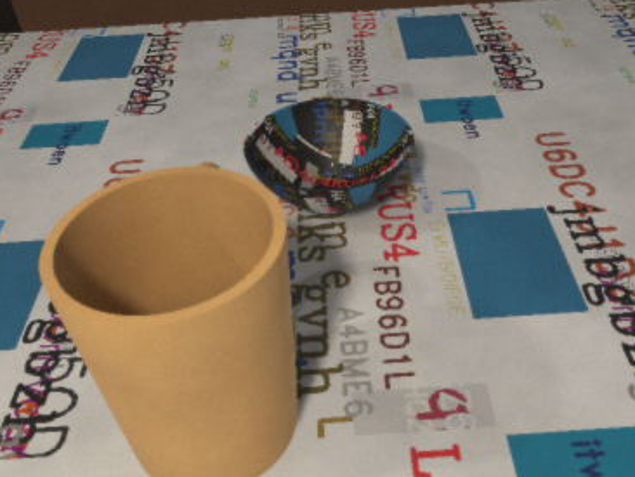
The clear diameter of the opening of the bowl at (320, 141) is 8 centimetres.
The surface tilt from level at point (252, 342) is 87°.
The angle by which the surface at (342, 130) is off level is 54°.
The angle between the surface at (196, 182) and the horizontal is 87°.
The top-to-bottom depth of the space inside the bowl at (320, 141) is 3 centimetres.
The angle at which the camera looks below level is 41°.
